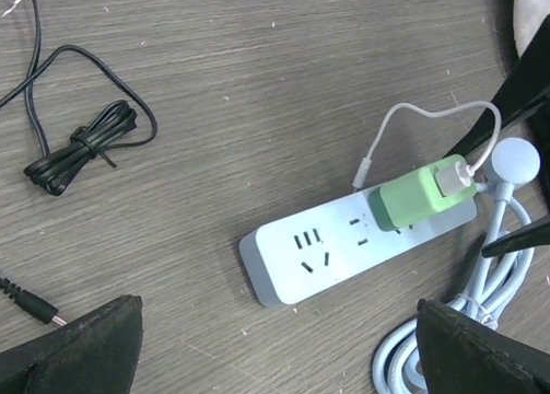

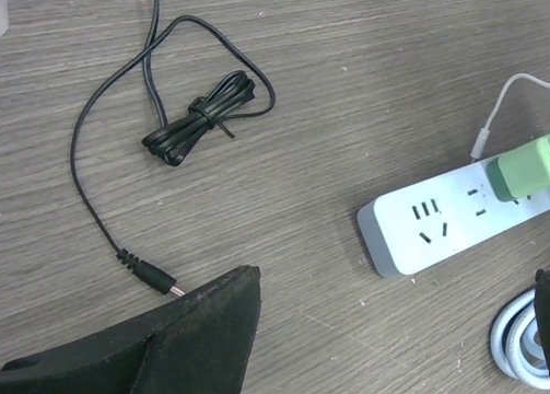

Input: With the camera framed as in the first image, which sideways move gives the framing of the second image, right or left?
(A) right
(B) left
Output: (B) left
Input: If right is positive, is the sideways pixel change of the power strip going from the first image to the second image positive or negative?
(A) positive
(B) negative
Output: (A) positive
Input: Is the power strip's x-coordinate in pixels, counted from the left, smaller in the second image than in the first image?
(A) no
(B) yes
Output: (A) no
